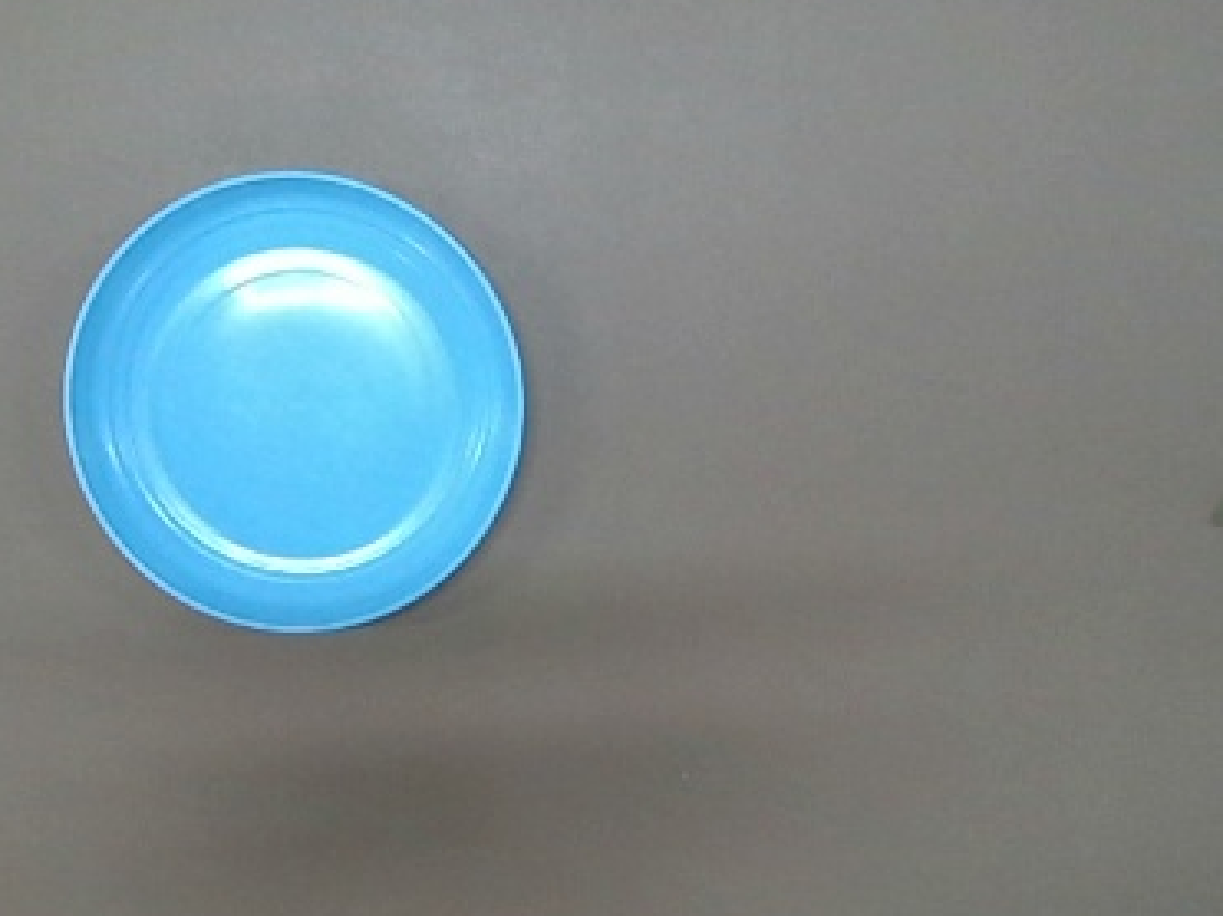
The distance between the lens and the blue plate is 561 mm.
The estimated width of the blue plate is 195 mm.
